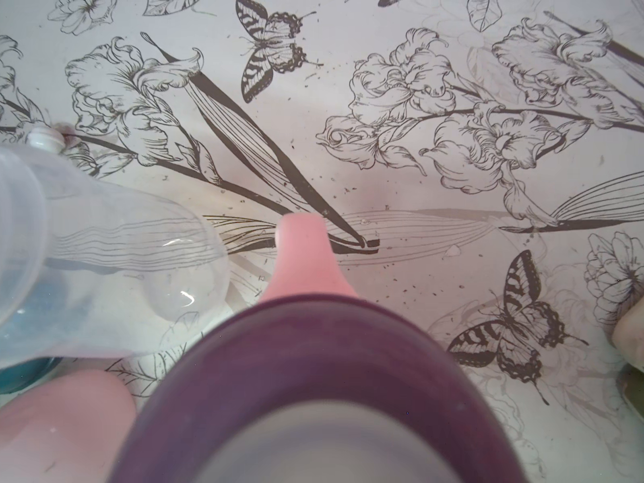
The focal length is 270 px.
Operator: Camera distance of the point at column 277, row 57, in inches? Number only.
Robot: 8.5
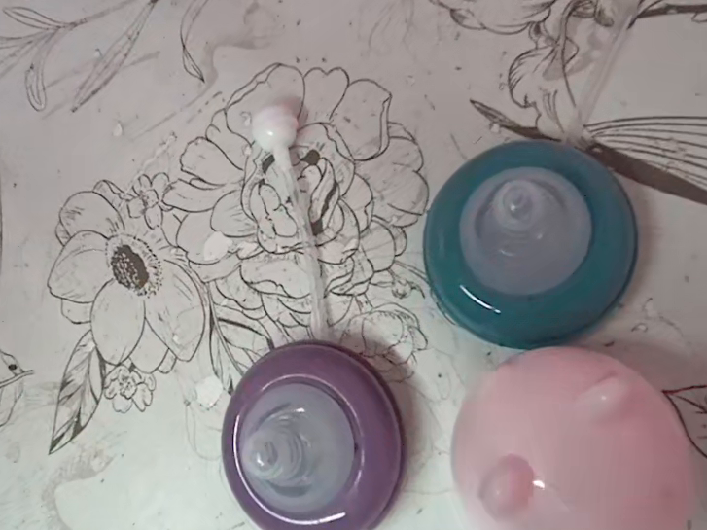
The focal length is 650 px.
Operator: Camera distance of the point at column 322, row 491, in inches? Number only.
Robot: 8.5
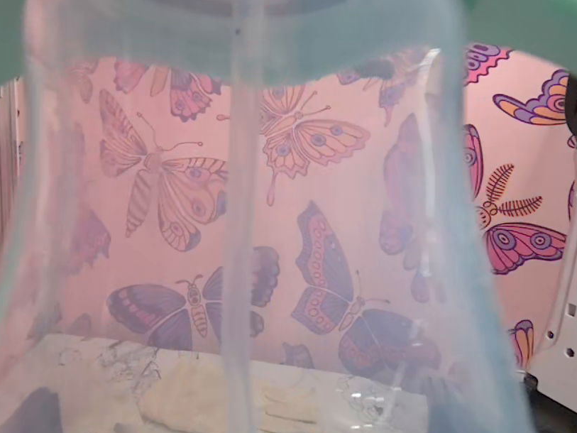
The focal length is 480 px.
Operator: Camera distance of the point at column 142, row 219, in inches? Number only.
Robot: 3.1
